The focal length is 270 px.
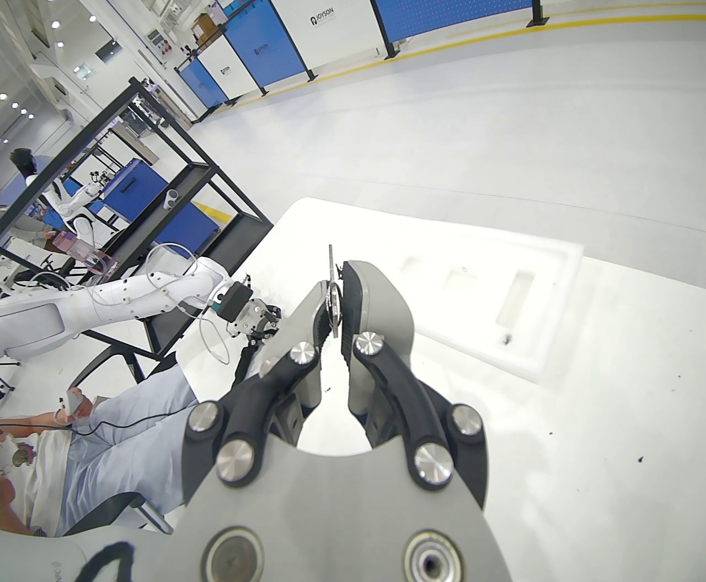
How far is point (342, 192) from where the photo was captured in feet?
5.63

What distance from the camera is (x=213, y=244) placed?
1387 mm

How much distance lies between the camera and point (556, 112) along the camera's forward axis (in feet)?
4.23

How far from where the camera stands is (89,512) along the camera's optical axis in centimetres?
51.9

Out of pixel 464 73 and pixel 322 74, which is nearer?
pixel 464 73

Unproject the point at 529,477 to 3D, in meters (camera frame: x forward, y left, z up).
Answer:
(0.287, -0.220, -0.236)

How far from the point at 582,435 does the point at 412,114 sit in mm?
2098

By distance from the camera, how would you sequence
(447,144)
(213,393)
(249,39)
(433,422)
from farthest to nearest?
(249,39) → (447,144) → (213,393) → (433,422)

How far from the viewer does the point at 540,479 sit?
281mm

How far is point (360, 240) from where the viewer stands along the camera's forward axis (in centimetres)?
61.3

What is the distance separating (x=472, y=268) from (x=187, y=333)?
0.73 m

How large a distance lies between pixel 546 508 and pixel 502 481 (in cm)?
5.0

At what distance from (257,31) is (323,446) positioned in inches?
170.98

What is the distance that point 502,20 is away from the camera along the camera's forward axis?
1.93 meters

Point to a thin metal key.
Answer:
(331,275)

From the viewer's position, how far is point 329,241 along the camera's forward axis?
2.176 feet

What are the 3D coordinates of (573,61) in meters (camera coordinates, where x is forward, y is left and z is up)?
(1.418, -1.398, 1.314)

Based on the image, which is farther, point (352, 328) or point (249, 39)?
point (249, 39)
